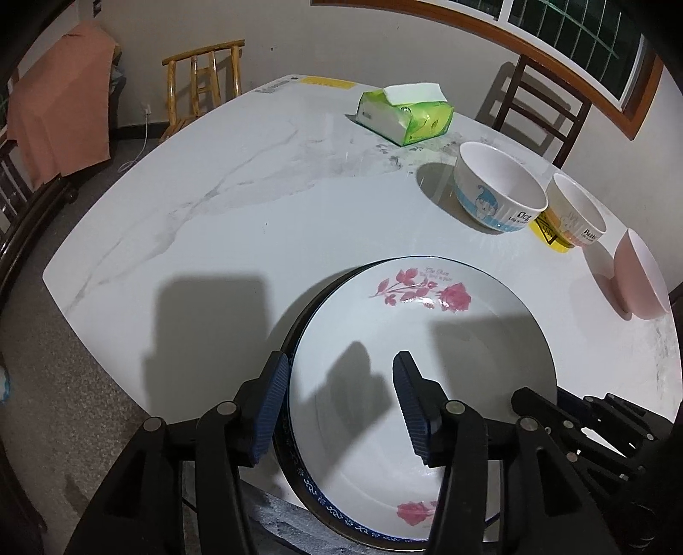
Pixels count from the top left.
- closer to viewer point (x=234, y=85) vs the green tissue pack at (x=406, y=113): The green tissue pack at (x=406, y=113)
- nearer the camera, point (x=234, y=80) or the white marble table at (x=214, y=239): The white marble table at (x=214, y=239)
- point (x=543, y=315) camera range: 21 centimetres
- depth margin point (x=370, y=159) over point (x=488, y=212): 8 centimetres
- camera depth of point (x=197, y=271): 20 centimetres
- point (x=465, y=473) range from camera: 5 centimetres
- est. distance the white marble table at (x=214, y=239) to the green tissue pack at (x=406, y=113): 29 centimetres
